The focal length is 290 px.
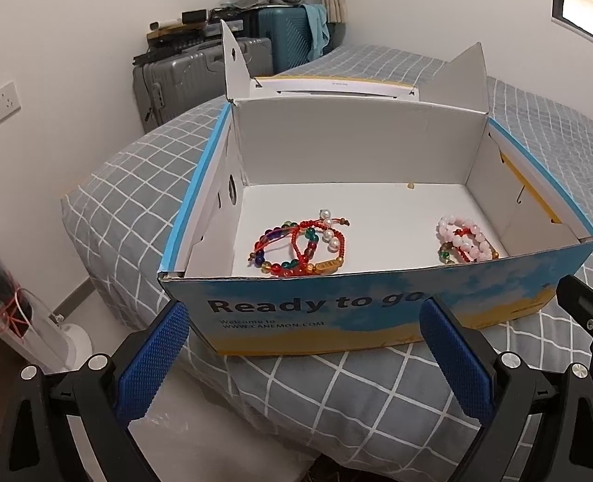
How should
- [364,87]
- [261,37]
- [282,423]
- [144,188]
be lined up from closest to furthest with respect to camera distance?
[282,423] < [144,188] < [364,87] < [261,37]

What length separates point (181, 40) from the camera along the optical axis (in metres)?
0.683

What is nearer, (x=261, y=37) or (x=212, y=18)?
(x=212, y=18)

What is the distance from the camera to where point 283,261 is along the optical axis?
11.29 inches

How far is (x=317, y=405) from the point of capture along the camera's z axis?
21.2 centimetres

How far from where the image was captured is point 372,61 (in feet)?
3.162

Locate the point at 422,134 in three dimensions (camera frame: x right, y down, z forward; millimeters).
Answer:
(158, -133, 320)

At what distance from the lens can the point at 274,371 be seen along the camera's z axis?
22.7 cm

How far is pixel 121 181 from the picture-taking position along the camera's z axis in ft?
1.266

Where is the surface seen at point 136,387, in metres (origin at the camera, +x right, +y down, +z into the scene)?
(-0.048, 0.045, 0.069)

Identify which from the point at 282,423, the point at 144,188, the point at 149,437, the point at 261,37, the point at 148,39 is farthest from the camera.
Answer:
the point at 261,37

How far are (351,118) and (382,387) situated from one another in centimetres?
28.0

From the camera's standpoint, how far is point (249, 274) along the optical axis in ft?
0.911

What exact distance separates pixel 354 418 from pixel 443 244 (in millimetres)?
205

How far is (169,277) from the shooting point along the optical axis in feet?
0.460

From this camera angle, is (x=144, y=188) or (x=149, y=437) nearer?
(x=144, y=188)

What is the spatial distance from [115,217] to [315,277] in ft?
1.101

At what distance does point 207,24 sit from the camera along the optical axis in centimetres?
72.9

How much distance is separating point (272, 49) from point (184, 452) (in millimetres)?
1331

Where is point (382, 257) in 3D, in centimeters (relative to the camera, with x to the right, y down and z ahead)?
(8.8, 1.8, 28.8)

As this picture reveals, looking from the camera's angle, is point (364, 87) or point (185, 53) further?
point (185, 53)

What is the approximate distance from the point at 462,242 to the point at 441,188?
4.88 inches

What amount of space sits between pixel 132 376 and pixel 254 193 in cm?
30.9
